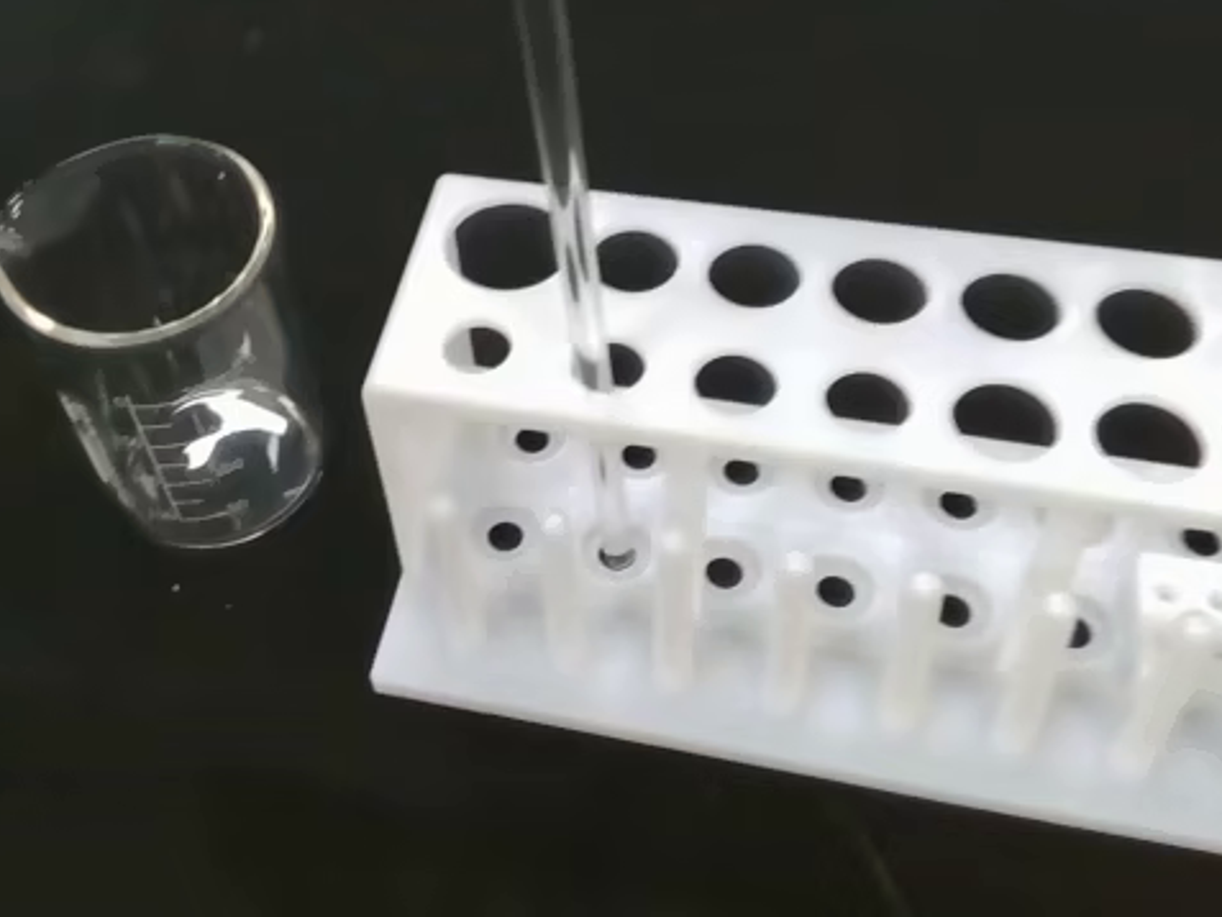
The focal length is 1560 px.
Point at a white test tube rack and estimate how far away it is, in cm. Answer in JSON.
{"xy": [833, 459], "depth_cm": 33.0}
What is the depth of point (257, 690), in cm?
39.9
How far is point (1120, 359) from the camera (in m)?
0.342
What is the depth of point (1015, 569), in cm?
40.2
